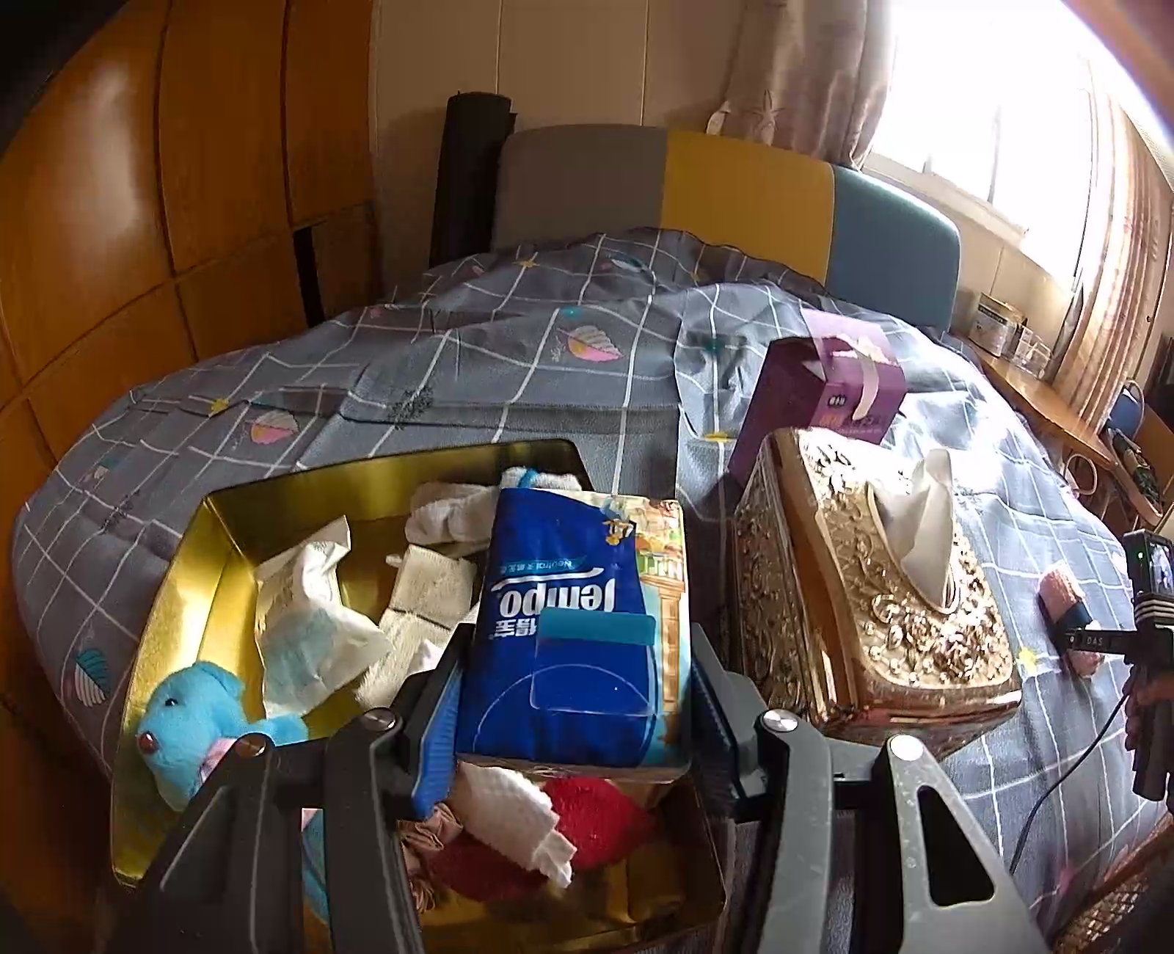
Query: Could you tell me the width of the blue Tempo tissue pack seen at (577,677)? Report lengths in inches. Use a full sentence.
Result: To fit around the blue Tempo tissue pack seen at (577,677), the fingers should spread 2.0 in.
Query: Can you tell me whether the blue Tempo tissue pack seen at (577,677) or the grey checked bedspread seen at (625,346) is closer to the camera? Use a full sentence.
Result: Checking the blue Tempo tissue pack seen at (577,677) against the grey checked bedspread seen at (625,346), the one with less depth is the blue Tempo tissue pack.
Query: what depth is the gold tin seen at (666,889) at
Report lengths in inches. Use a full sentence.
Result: Along the camera's viewing axis, the gold tin seen at (666,889) is 5.7 in out.
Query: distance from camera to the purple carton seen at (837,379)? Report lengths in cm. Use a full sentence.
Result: In this image, the depth of the purple carton seen at (837,379) is roughly 23.9 cm.
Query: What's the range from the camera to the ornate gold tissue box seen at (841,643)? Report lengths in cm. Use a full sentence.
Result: From where the picture was taken, the ornate gold tissue box seen at (841,643) is about 13.4 cm away.
